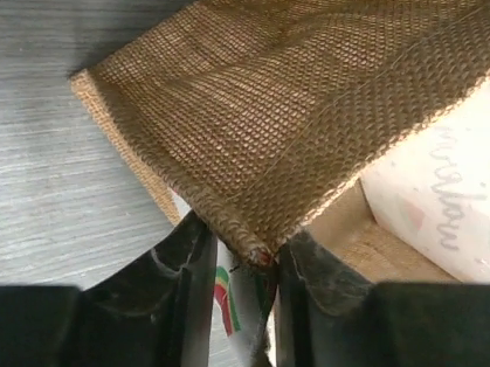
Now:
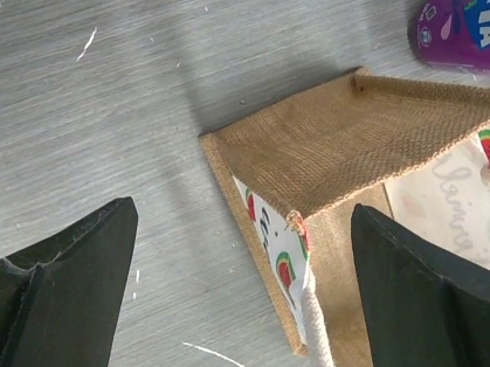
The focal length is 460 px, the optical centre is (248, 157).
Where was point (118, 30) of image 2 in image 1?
hidden
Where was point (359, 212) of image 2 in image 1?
on the gripper
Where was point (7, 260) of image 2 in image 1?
on the gripper
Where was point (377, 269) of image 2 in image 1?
on the gripper
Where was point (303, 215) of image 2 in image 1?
moved
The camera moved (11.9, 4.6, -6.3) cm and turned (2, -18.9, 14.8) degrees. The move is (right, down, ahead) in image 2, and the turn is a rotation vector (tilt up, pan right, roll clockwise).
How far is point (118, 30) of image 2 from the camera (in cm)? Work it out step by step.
Same point in image 1: hidden, so can't triangulate
Depth by eye ≈ 30.3 cm
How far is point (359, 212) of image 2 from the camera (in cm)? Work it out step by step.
Same point in image 1: it moves with the camera, so can't triangulate
Depth by eye ≈ 14.3 cm
